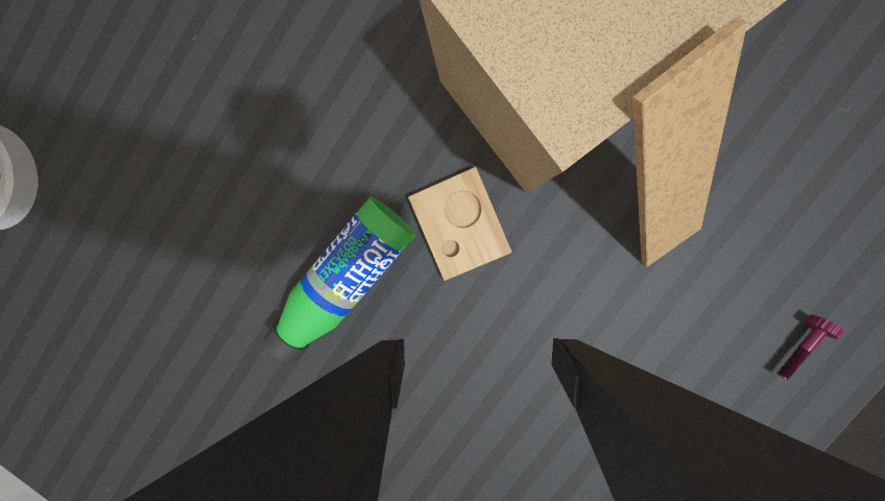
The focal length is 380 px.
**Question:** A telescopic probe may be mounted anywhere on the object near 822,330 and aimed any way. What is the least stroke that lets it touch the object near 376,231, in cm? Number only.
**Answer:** 27.5

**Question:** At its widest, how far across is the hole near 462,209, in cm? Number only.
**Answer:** 2.7

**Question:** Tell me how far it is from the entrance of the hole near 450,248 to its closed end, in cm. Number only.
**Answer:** 0.7

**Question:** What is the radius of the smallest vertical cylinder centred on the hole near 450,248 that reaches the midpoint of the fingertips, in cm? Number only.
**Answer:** 2.7

